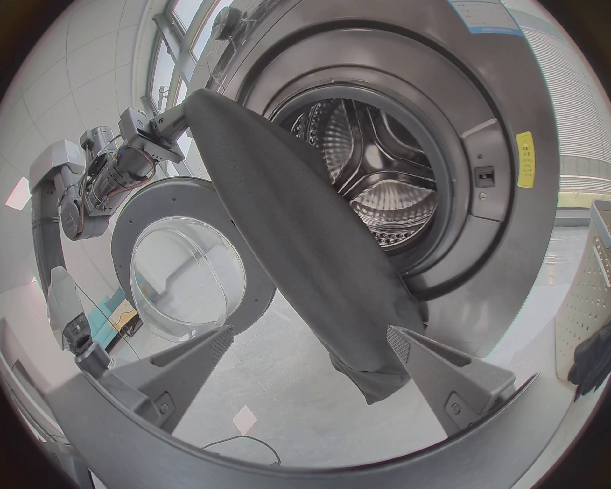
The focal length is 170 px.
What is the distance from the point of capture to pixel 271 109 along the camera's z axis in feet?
0.643

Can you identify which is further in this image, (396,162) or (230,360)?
(230,360)

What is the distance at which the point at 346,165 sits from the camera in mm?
461

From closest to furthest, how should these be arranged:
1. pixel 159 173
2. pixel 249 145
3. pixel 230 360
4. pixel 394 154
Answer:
pixel 249 145 < pixel 394 154 < pixel 230 360 < pixel 159 173

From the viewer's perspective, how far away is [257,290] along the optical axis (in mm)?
404

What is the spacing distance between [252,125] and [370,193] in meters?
0.430

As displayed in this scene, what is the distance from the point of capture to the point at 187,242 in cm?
32.4

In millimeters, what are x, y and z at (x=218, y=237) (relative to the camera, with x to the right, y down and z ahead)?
(-192, -12, 340)

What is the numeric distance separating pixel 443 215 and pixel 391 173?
29.7 cm

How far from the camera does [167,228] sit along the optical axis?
302 mm

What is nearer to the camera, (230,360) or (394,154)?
(394,154)

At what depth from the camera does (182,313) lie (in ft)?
1.228

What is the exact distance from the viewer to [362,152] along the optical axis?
403 millimetres

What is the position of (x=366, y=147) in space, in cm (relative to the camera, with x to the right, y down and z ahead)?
(16.4, -25.7, 38.9)

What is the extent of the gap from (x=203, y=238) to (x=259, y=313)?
24.7 cm

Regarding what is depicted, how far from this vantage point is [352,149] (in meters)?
0.419

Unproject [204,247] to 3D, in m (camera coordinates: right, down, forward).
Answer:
(-0.227, 0.010, 0.337)

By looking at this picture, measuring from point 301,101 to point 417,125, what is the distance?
5.38 inches

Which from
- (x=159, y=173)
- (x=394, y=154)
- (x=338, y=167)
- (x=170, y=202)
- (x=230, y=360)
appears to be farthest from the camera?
(x=159, y=173)

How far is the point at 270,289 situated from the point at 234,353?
561 millimetres

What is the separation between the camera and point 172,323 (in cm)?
36.5

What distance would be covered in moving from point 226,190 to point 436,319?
0.406 metres

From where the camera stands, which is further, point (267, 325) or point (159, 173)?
point (159, 173)
